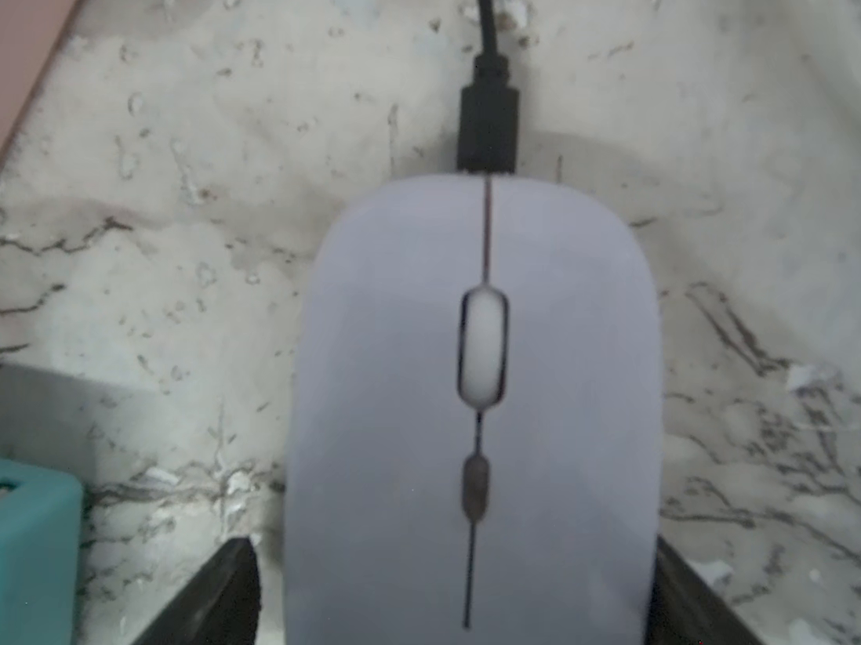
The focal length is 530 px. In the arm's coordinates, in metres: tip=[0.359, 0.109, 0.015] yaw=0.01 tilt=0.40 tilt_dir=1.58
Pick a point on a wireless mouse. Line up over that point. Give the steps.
Wireless mouse: pixel (474, 457)
Where the gripper would land: (432, 573)
Error right in the image ≈ 0.006 m
Error up in the image ≈ 0.027 m
Image right, in the arm's axes = (cos(yaw), sin(yaw)) = (cos(0.01), sin(0.01)) = (1.000, 0.010)
Image up, in the arm's axes = (-sin(yaw), cos(yaw)) = (-0.010, 1.000)
Move = error right · image right + error up · image up = 0.006 · (1.000, 0.010) + 0.027 · (-0.010, 1.000) = (0.006, 0.027) m
Goal = tip + move = (0.359, 0.109) + (0.006, 0.027) = (0.365, 0.136) m
Length of the move = √(0.006² + 0.027²) = 0.028 m
Lined up before moving (within 0.02 m)? 0.028 ≥ 0.02, so no
